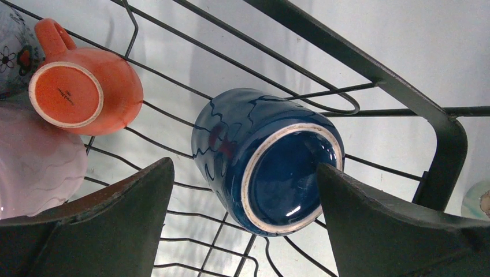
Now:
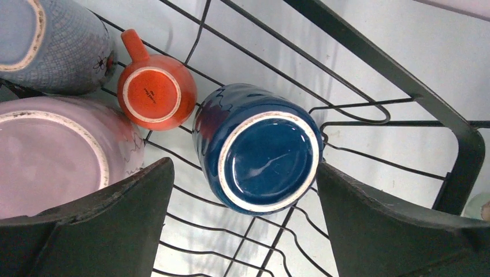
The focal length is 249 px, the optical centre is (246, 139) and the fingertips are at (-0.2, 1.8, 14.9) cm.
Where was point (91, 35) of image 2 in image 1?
out of view
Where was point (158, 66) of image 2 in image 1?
[72, 61]
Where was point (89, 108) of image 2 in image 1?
out of view
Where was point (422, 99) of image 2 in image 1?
[384, 83]
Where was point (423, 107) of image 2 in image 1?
[388, 92]
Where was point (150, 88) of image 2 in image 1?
[64, 88]
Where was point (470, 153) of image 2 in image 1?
[449, 147]
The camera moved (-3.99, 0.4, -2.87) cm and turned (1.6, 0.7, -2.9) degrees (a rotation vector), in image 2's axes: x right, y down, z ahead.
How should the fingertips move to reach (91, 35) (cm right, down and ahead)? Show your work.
In image 1: out of view, so can't triangulate
Depth ≈ 15.9 cm
Right of the camera = (x - centre x) × depth / focal length = (91 - 246) × 15.9 / 249 = -9.9 cm
Down from the camera = (y - centre y) × depth / focal length = (35 - 139) × 15.9 / 249 = -6.6 cm
From the fingertips = (right, down, depth) - fingertips = (-9.9, -6.6, 15.9) - (-0.2, 1.8, 14.9) = (-9.7, -8.4, 1.0) cm
If I closed now, would that point be between the fingertips? no
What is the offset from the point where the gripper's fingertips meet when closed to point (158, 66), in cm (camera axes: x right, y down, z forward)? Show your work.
In image 1: (72, 61)
Lens distortion: small
With the camera's turn undone = (72, 61) rotated by (-1.6, -0.7, 2.9) degrees = (73, 59)
Disparity in x = 73 - 158 = -85 px
Pixels from centre = 73 - 246 = -173 px
Depth = (focal length × move right - pixels from centre × move ahead) / disparity = (249 × (-3.99) - (-173) × (-2.87)) / (-85) = (-993.51 - 496.51) / (-85) = -1490.02 / (-85) = 17.5 cm
Right of the camera = (x - centre x) × depth / focal length = (158 - 246) × 17.5 / 249 = -6.2 cm
Down from the camera = (y - centre y) × depth / focal length = (66 - 139) × 17.5 / 249 = -5.1 cm
From the fingertips = (right, down, depth) - fingertips = (-6.2, -5.1, 17.5) - (-0.2, 1.8, 14.9) = (-6.0, -6.9, 2.6) cm
If I closed now, would that point be between the fingertips? no
